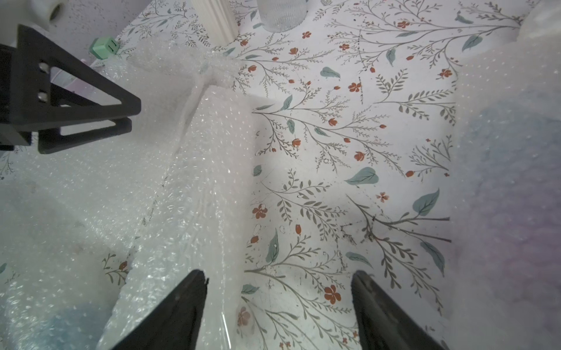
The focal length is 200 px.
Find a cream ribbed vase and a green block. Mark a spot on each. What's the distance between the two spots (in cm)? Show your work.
Cream ribbed vase: at (215, 12), depth ≈ 33.5 cm
Green block: at (104, 46), depth ≈ 44.8 cm
Offset in the image plane ≈ 29.2 cm
Depth offset = 44.8 − 33.5 = 11.3 cm
Distance = √(offset in the image plane² + depth offset²) = √(29.2² + 11.3²) = 31.3 cm
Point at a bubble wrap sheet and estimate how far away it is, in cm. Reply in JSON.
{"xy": [76, 202], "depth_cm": 29.9}
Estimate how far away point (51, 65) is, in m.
0.143
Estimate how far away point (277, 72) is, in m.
0.318
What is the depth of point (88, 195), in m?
0.300
